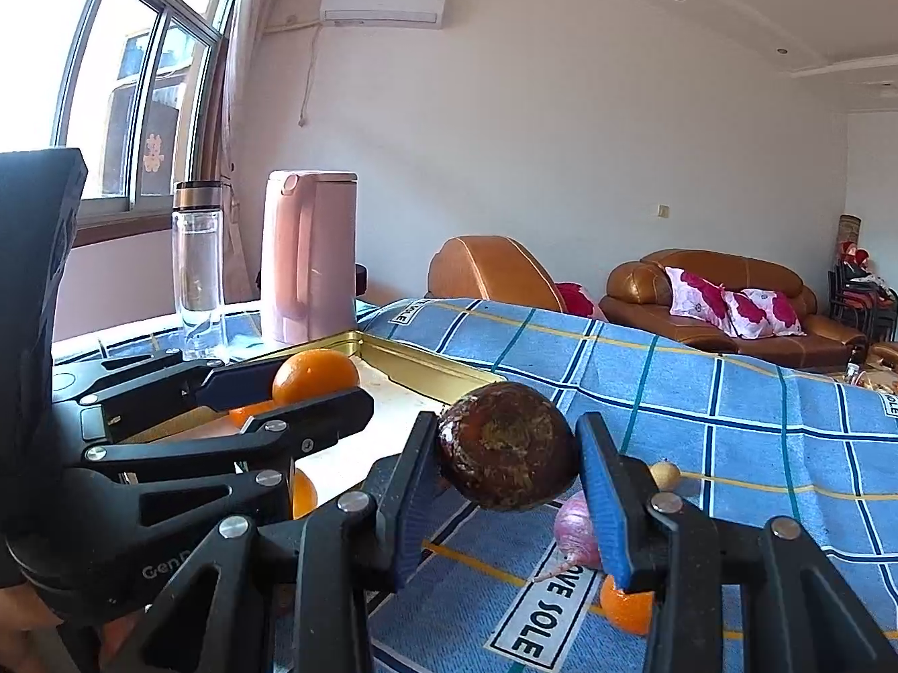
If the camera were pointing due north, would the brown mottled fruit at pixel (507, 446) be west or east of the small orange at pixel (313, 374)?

east

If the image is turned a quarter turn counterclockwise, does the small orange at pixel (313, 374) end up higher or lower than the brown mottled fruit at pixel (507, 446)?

lower

